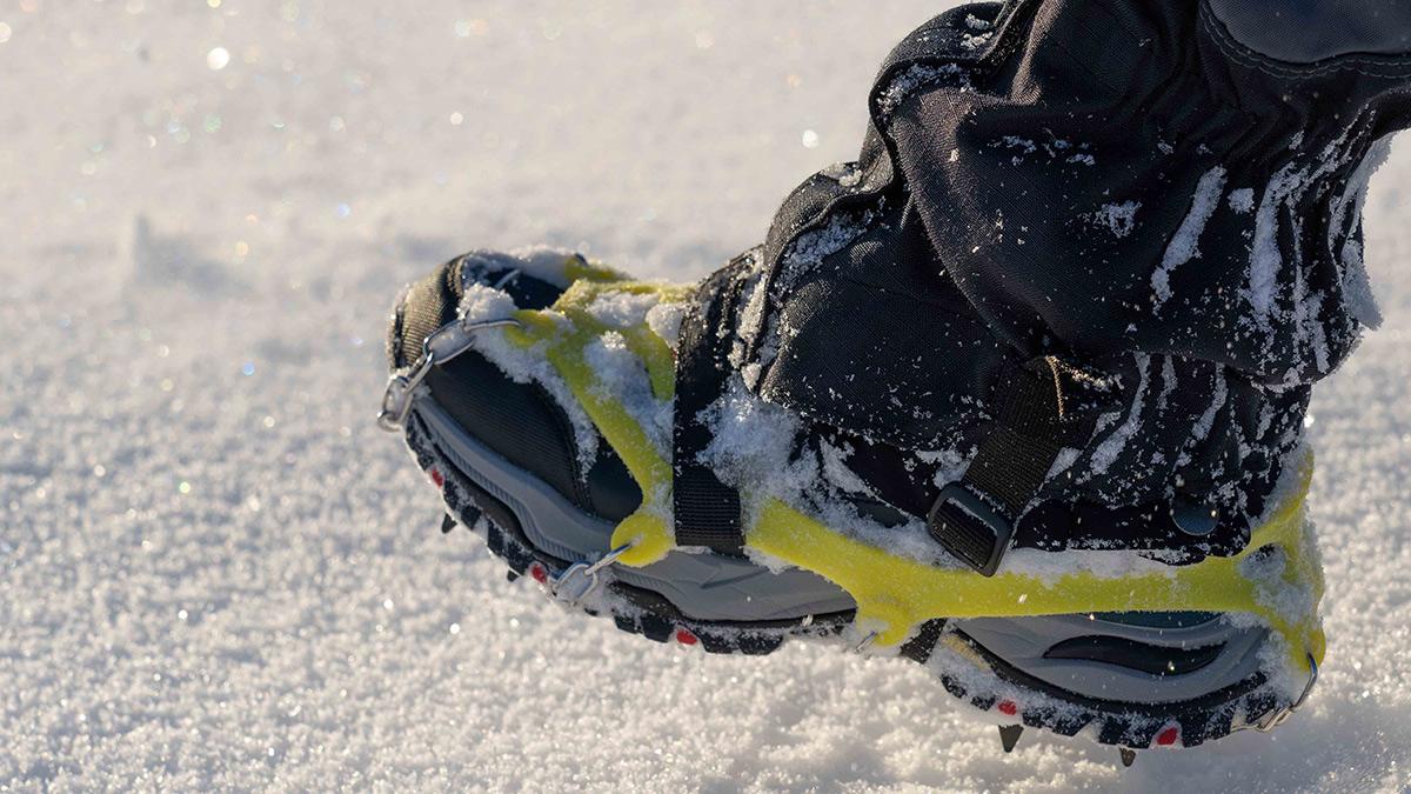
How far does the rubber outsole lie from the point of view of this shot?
Approx. 68.7 cm.
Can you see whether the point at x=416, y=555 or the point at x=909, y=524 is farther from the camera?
The point at x=416, y=555.
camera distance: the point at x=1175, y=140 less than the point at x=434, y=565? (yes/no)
Yes.
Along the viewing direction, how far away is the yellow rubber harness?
Approx. 66.5 cm.
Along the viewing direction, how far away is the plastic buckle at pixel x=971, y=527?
Approx. 64.0 cm.
